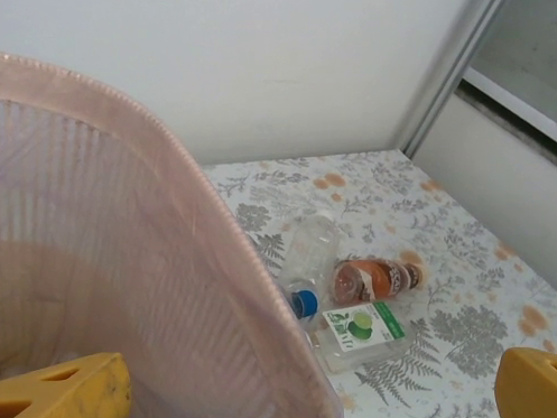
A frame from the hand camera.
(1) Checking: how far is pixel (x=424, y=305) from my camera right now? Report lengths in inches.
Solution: 24.5 inches.
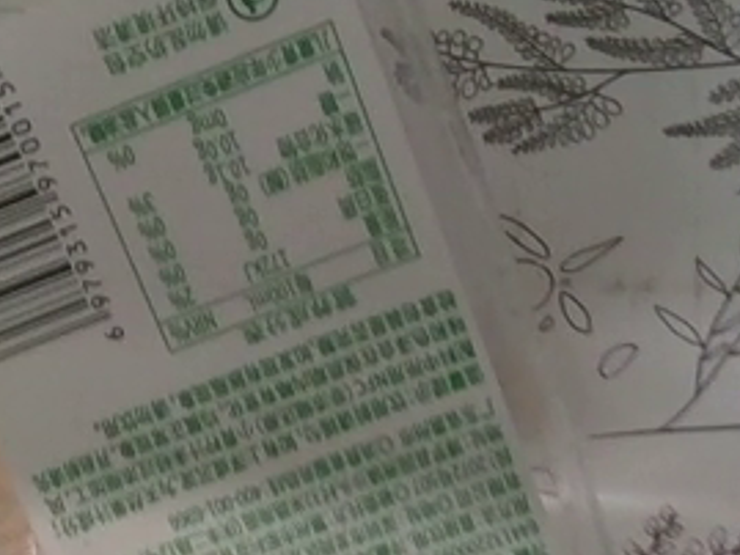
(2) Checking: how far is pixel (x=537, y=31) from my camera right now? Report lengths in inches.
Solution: 5.9 inches.
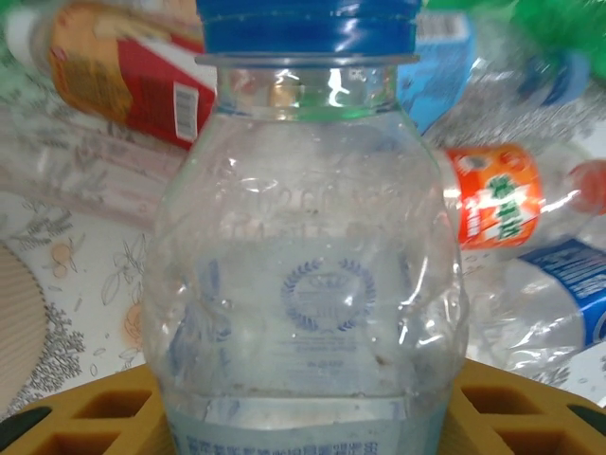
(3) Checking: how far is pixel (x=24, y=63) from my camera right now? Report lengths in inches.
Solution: 7.8 inches.
